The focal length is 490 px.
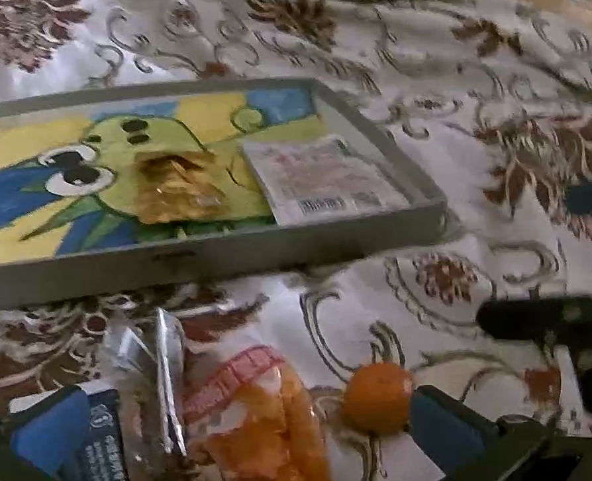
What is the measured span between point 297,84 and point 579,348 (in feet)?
1.399

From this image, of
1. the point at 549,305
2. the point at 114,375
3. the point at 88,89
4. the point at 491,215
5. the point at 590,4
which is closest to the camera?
the point at 549,305

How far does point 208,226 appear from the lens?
33.5 cm

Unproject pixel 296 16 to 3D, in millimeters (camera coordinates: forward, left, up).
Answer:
(676, -7, 328)

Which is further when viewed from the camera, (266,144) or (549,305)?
(266,144)

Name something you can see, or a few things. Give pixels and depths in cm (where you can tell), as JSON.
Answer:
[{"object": "orange transparent snack packet", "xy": [277, 448]}, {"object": "shallow grey tray", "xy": [170, 266], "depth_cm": 27.4}]

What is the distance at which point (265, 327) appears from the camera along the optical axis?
0.245m

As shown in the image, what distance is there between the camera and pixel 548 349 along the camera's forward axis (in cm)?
24.2

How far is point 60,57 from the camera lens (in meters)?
0.467

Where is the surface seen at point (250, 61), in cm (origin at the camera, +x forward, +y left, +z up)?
(56.4, 5.1, 21.4)

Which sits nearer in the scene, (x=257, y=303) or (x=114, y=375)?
(x=114, y=375)

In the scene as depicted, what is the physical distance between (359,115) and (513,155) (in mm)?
142

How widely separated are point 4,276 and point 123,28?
1.314 ft

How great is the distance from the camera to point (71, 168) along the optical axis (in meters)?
0.380

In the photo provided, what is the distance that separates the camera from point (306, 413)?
0.690 ft

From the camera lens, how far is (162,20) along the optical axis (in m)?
0.544

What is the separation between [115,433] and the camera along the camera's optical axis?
16.8 centimetres

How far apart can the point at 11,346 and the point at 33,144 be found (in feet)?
0.787
